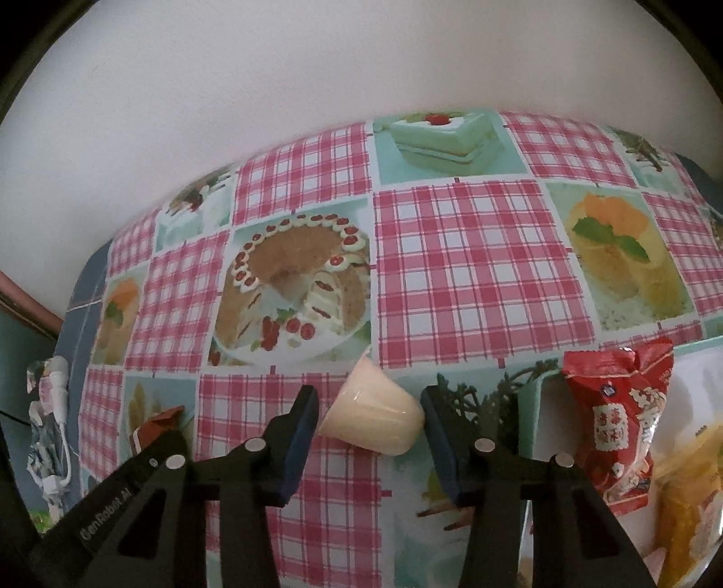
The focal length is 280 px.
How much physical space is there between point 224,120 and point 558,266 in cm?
33.8

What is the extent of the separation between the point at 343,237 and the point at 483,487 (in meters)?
0.160

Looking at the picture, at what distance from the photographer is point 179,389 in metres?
0.164

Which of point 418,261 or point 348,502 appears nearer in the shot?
point 348,502

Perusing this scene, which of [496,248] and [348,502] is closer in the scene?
[348,502]

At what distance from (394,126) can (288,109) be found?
0.387 ft

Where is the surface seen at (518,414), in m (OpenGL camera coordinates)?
(0.071, -0.044, -0.110)

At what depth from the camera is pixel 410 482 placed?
113mm

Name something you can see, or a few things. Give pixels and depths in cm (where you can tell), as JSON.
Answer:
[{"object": "white wall", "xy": [226, 91]}, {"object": "tipped cream plastic pudding cup", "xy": [373, 414], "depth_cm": 9.7}]

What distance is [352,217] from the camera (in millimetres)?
181

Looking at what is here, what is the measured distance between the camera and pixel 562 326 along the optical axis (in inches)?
4.87

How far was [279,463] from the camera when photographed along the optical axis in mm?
65

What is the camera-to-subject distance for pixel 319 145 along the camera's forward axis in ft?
0.665

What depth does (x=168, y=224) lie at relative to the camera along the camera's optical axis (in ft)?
0.759

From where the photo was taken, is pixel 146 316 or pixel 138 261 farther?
pixel 138 261

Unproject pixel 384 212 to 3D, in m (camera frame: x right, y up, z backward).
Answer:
(0.012, 0.071, -0.176)

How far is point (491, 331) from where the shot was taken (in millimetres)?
133

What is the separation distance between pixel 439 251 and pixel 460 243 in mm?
14
